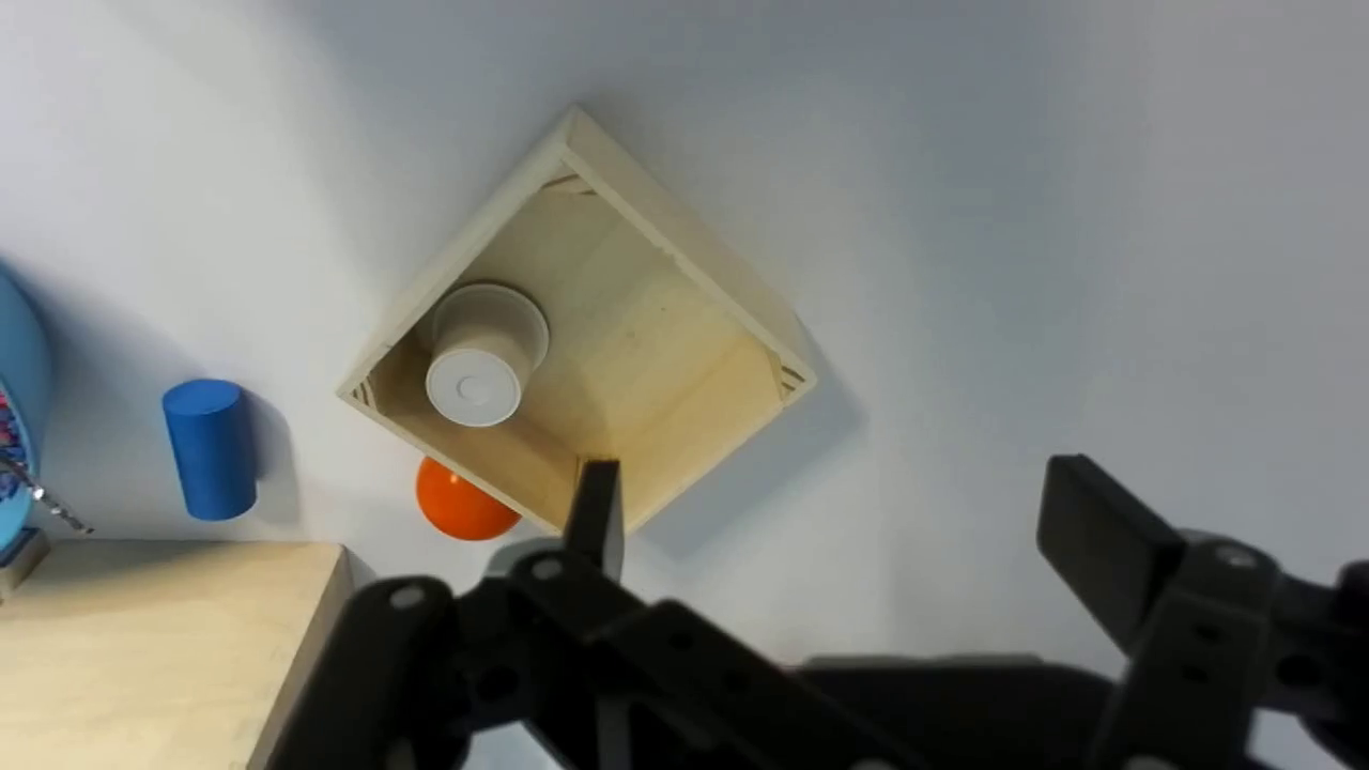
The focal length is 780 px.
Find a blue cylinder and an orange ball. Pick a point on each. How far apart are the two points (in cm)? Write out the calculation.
Blue cylinder: at (211, 448), depth ≈ 34.5 cm
Orange ball: at (462, 503), depth ≈ 34.8 cm
Gap across the image ≈ 11.2 cm
Depth gap = 34.8 − 34.5 = 0.3 cm
Distance = √(gap across the image² + depth gap²) = √(11.2² + 0.3²) = 11.2 cm
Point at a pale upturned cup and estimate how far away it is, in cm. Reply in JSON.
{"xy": [473, 385], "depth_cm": 30.5}
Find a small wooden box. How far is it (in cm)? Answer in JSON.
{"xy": [696, 246], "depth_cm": 28.9}
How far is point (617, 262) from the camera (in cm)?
33.4
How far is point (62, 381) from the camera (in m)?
0.354
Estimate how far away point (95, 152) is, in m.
0.301
